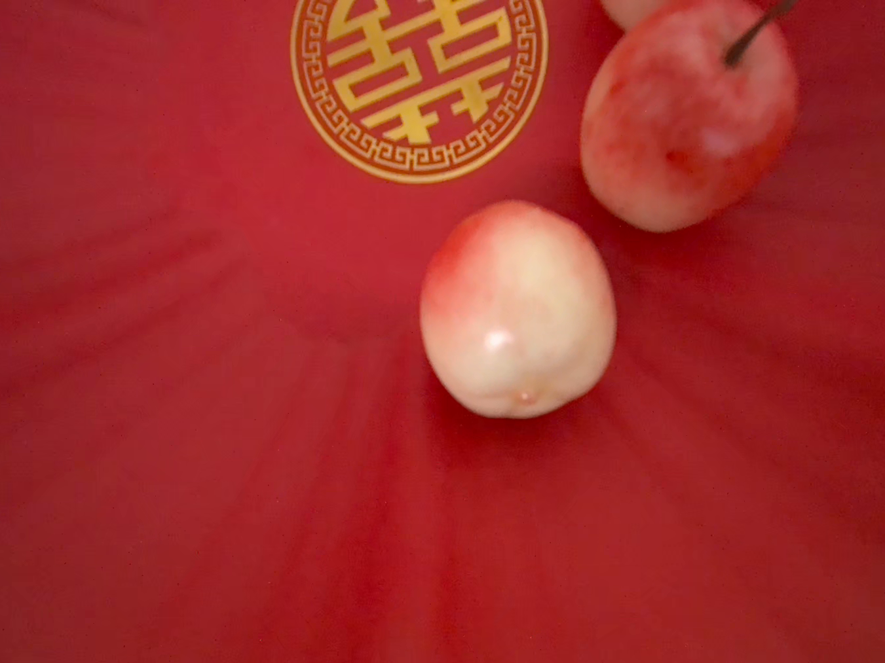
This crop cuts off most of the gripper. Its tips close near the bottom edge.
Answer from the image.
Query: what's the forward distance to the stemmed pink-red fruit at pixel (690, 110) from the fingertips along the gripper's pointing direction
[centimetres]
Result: Approx. 2.0cm
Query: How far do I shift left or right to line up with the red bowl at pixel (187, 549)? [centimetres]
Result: 4.2cm to the left
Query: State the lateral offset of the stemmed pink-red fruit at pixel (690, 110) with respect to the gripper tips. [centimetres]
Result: 3.8cm to the right
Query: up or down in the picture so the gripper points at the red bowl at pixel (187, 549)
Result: Up
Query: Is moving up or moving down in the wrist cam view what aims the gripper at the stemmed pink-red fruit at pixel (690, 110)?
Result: Up
